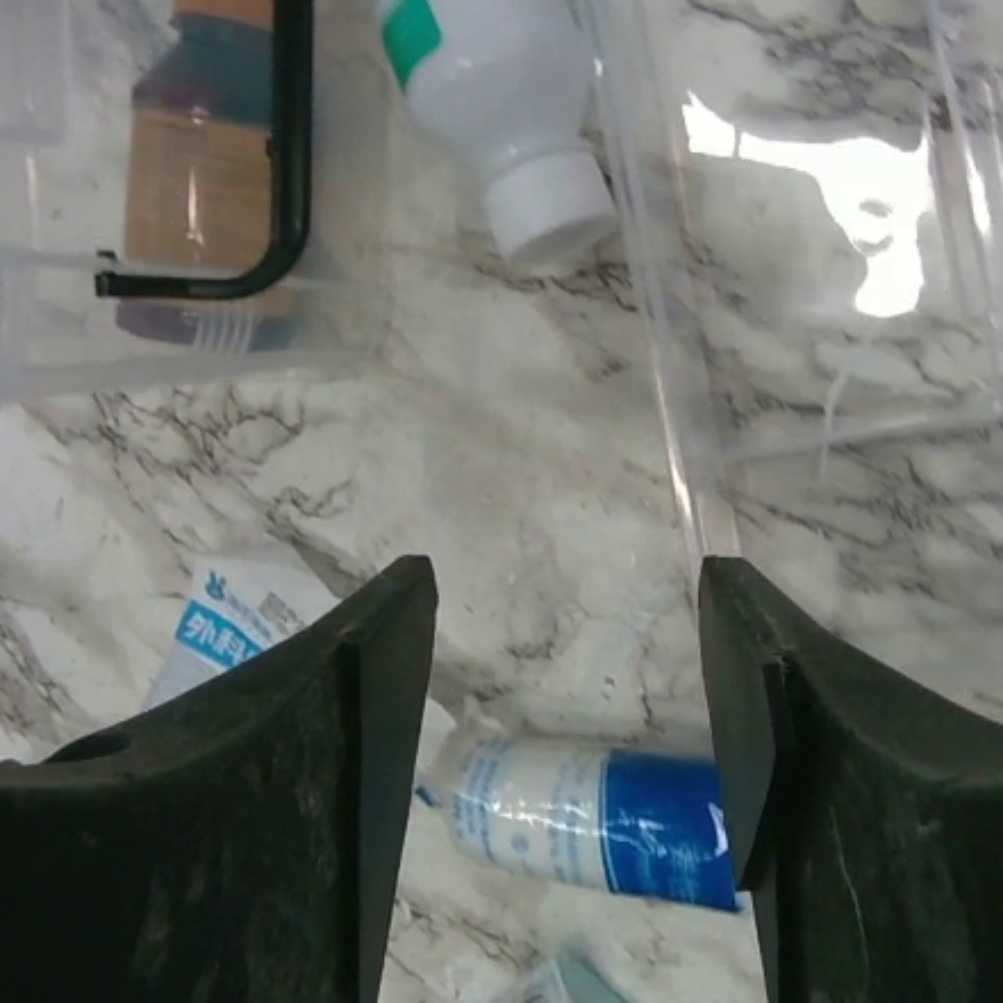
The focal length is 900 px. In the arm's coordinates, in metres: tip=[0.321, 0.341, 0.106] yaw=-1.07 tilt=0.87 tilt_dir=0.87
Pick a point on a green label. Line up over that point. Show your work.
Green label: at (412, 35)
Spot straight below the gripper: (706, 505)
Gap right in the picture ≈ -0.052 m
Gap up in the picture ≈ 0.107 m
Picture right, in the arm's axes = (cos(yaw), sin(yaw)) = (cos(-1.07), sin(-1.07)) = (0.480, -0.877)
Picture up, in the arm's axes = (-sin(yaw), cos(yaw)) = (0.877, 0.480)
Move = gap right × picture right + gap up × picture up = -0.052 × (0.480, -0.877) + 0.107 × (0.877, 0.480) = (0.069, 0.097) m
Target = tip + move = (0.321, 0.341) + (0.069, 0.097) = (0.390, 0.438) m
Distance to move = √(0.069² + 0.097²) = 0.119 m
Already lined up (within 0.02 m)? 0.119 ≥ 0.02, so no
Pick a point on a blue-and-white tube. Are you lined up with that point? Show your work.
Blue-and-white tube: at (603, 810)
Spot straight below the gripper: (706, 505)
Gap right in the picture ≈ -0.017 m
Gap up in the picture ≈ -0.073 m
Picture right, in the arm's axes = (cos(yaw), sin(yaw)) = (cos(-1.07), sin(-1.07)) = (0.480, -0.877)
Picture up, in the arm's axes = (-sin(yaw), cos(yaw)) = (0.877, 0.480)
Move = gap right × picture right + gap up × picture up = -0.017 × (0.480, -0.877) + (-0.073) × (0.877, 0.480) = (-0.072, -0.020) m
Target = tip + move = (0.321, 0.341) + (-0.072, -0.020) = (0.249, 0.321) m
Distance to move = √((-0.072)² + (-0.020)²) = 0.075 m
Lined up (within 0.02 m)? 0.075 ≥ 0.02, so no
